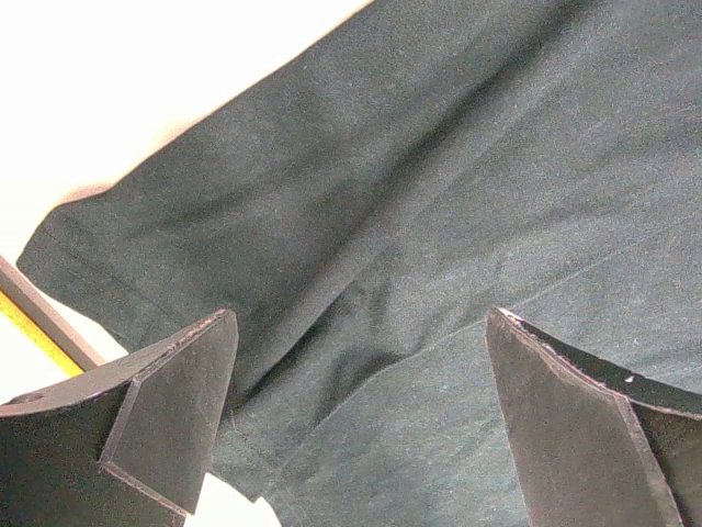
how far to the black cloth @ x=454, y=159 from the fingertips
Use centimeters. Digits only.
8.0
